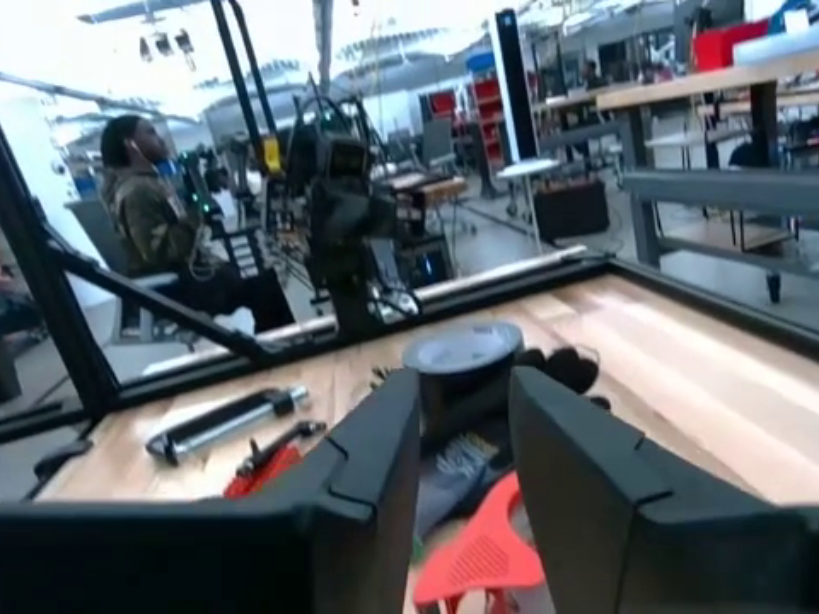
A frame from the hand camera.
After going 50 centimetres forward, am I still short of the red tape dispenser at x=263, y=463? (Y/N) N
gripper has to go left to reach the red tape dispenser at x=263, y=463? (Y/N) Y
